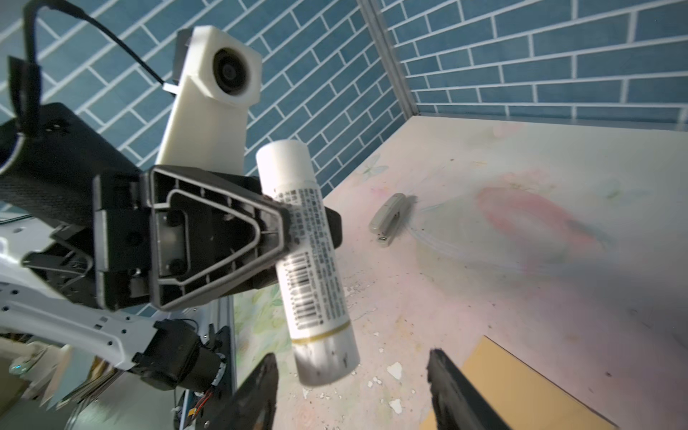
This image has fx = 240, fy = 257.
State the distance between the gripper fingertips and the grey stapler at [389, 219]. In mm, please. Roughly is fine. Say it as you would aloud.
Three hundred sixty-seven millimetres
The white glue stick at [312, 268]: offset from the fingertips, in the hand frame? In mm, please. Roughly is fine. Say it as you would aloud.
Left: thirteen millimetres, then up: thirty-two millimetres, then forward: fourteen millimetres
